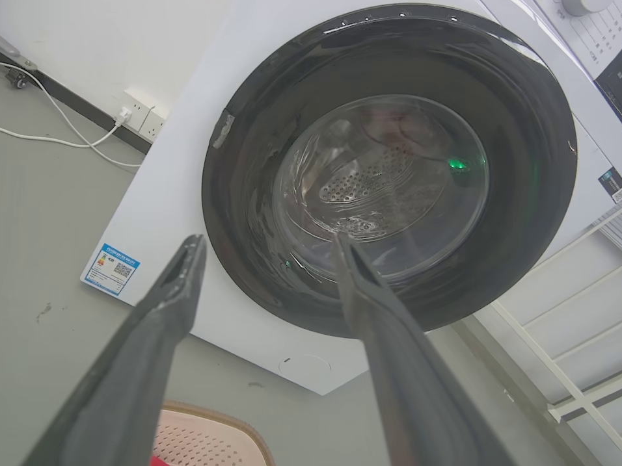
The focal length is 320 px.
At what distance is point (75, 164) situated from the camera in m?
0.808

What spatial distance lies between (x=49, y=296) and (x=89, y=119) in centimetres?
71.8

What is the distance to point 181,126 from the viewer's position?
41.5cm

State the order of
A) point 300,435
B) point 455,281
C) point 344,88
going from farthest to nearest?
point 300,435
point 455,281
point 344,88

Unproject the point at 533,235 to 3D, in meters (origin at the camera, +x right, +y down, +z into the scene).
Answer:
(0.309, 0.003, 0.474)

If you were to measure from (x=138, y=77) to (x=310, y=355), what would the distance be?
0.948 m

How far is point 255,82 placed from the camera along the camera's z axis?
0.372 metres

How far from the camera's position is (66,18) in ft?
2.657

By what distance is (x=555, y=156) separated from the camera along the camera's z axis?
1.358ft

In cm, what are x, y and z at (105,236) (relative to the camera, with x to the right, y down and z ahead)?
(-35.2, 0.6, 51.1)

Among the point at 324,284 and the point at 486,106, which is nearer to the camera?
the point at 486,106

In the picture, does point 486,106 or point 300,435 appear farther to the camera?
point 300,435

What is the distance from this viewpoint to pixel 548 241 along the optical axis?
0.473 meters

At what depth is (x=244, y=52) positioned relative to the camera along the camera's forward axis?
0.370 metres

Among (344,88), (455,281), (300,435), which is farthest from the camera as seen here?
(300,435)

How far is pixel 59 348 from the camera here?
1.636 feet

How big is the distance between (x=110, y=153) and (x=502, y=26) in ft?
3.367

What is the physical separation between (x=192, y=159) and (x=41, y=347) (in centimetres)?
41.0

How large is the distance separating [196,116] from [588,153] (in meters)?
0.550

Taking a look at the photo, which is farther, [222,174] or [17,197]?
[17,197]

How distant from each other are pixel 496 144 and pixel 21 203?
2.930 ft

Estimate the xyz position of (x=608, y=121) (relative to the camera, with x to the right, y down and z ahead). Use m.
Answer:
(0.398, -0.150, 0.447)

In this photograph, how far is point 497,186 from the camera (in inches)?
18.04
